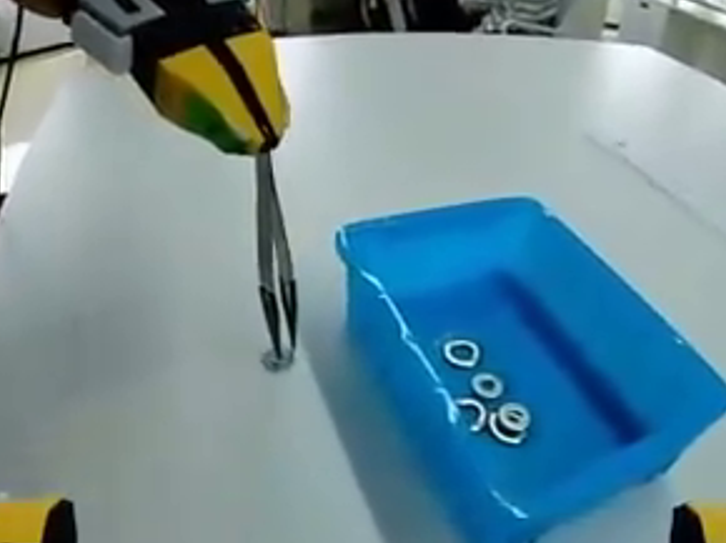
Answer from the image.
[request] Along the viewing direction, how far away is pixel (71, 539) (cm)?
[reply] 9.2 centimetres
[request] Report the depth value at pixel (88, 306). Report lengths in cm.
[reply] 28.5 centimetres
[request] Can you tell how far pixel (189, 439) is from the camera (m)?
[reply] 0.219 metres
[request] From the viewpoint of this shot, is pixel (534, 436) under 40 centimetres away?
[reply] yes
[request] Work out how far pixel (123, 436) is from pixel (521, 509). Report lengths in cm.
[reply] 17.3 centimetres
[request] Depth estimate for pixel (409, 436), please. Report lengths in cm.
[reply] 22.6 centimetres
